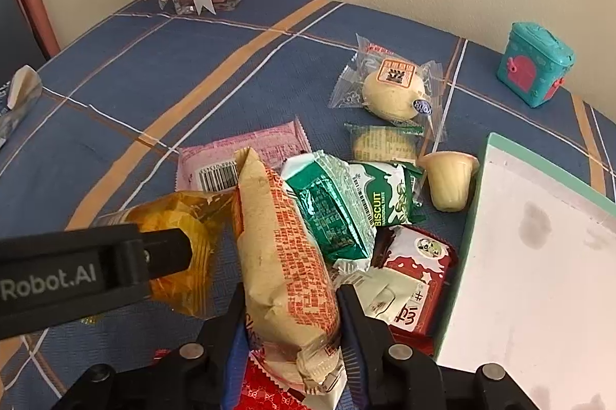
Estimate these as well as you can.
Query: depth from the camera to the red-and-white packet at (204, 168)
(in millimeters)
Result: 205 mm
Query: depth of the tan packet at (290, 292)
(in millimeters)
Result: 98 mm
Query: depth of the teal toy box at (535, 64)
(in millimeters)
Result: 251 mm
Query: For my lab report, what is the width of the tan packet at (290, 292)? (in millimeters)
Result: 28 mm
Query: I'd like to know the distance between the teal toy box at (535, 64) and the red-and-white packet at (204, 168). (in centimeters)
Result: 36.7 cm
